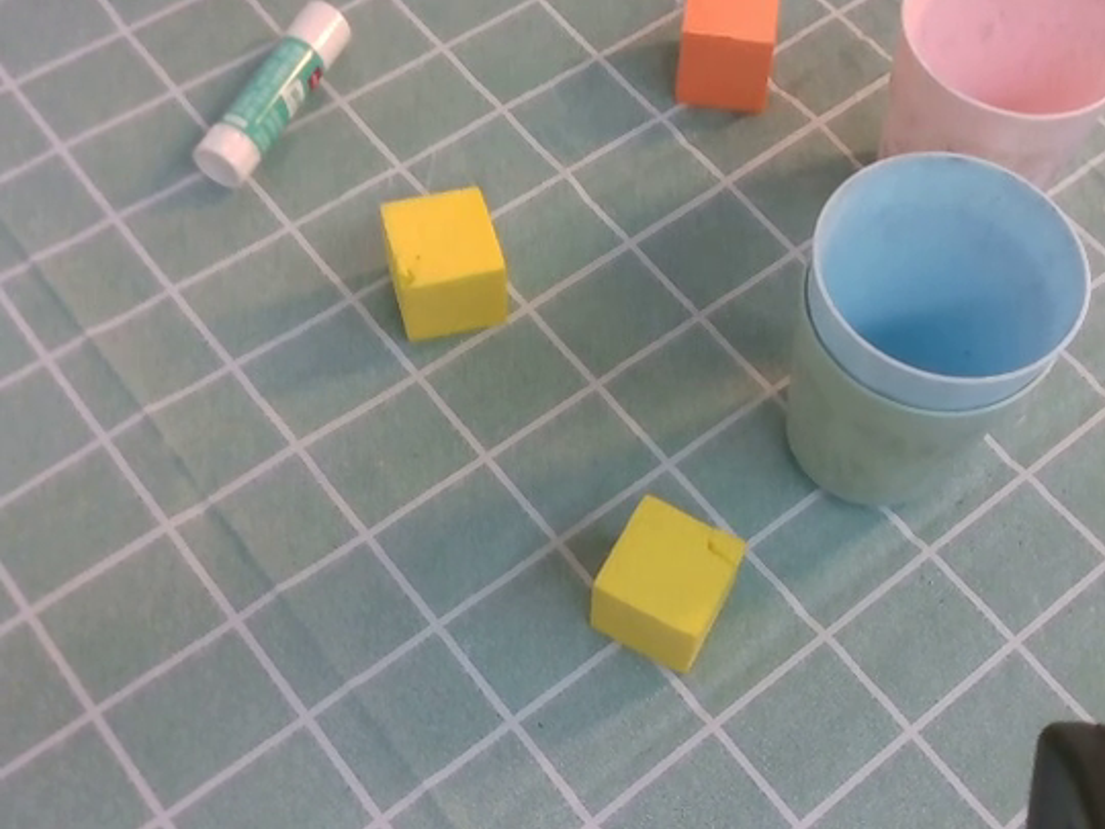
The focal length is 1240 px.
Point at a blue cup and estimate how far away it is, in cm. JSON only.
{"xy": [948, 271], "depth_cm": 39.0}
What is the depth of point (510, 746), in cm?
38.2
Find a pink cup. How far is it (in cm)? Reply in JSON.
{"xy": [1003, 76], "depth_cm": 45.6}
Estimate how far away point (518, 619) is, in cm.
39.9
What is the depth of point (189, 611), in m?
0.394
